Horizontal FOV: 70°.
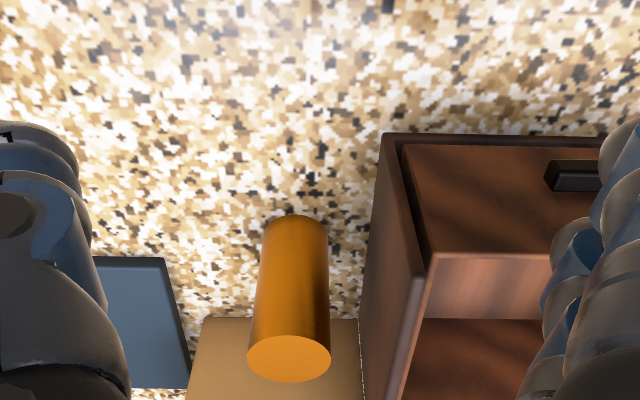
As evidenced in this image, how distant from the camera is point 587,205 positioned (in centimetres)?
17.1

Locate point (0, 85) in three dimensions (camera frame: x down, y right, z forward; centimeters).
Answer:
(-4.9, -13.8, 19.8)

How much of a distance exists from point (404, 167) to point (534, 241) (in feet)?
0.204

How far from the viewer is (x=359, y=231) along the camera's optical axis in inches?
9.91

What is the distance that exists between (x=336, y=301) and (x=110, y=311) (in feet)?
0.453

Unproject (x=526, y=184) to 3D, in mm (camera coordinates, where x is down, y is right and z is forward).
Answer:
(-6, 81, 180)

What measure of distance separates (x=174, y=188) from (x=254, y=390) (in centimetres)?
12.2

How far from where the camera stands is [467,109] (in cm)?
20.5

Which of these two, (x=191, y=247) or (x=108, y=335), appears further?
(x=191, y=247)

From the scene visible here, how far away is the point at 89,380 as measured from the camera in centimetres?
6.0

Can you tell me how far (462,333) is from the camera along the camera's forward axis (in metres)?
0.268

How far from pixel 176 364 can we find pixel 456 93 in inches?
9.93

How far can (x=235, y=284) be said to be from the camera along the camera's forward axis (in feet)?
0.915

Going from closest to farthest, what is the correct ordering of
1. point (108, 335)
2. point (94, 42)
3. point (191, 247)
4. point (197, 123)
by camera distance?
point (108, 335) → point (94, 42) → point (197, 123) → point (191, 247)

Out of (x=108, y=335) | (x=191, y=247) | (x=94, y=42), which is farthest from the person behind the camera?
(x=191, y=247)

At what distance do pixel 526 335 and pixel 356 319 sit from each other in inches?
4.00

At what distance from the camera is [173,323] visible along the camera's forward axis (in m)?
0.287

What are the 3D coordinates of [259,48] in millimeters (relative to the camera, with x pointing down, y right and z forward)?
(-62, -25, 188)

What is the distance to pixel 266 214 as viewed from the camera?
0.244m

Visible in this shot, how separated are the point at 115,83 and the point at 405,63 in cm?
12.4

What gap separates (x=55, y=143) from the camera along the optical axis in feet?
0.343

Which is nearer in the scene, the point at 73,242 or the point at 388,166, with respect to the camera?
the point at 73,242

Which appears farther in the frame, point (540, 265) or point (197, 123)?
point (540, 265)
